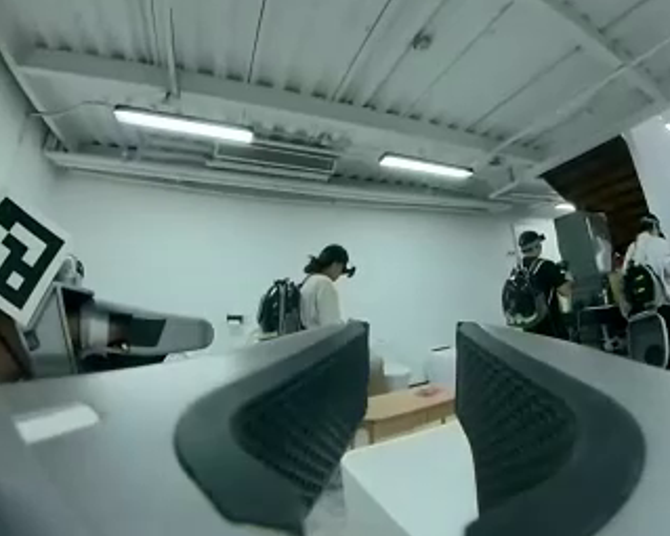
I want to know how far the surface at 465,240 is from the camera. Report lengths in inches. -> 182.8 in
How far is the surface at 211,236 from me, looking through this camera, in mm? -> 3568 mm
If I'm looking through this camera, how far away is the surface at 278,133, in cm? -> 310.6 cm
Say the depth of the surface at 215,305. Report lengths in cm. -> 351.2 cm
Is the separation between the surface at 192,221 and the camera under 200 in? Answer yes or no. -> yes
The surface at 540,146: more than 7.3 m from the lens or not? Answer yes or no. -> no
